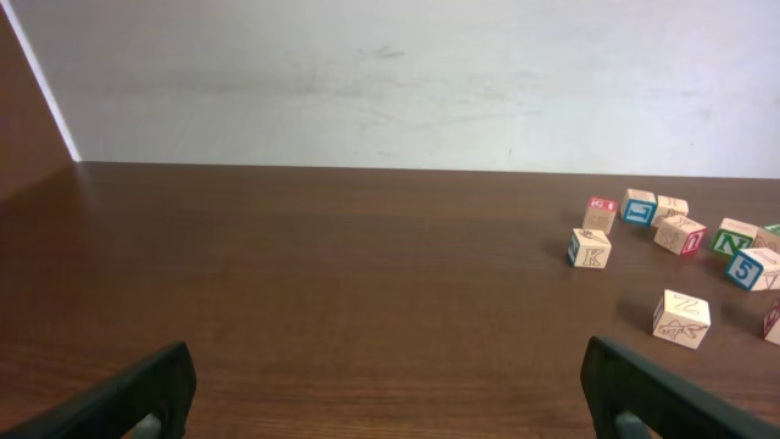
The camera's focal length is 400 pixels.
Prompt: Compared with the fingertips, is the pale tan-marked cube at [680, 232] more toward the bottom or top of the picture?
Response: top

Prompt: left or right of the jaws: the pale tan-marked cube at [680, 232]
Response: right

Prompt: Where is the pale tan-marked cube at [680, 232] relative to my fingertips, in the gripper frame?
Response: right 309 mm, down 123 mm, forward 300 mm

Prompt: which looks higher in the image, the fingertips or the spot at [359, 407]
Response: the fingertips

